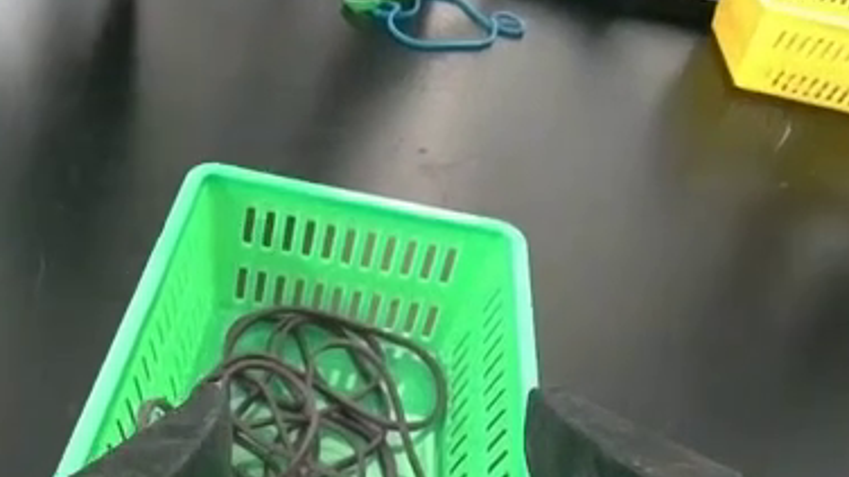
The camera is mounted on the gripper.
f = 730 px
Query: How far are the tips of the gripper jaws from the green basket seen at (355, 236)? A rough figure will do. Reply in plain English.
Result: 0.15 metres in a straight line.
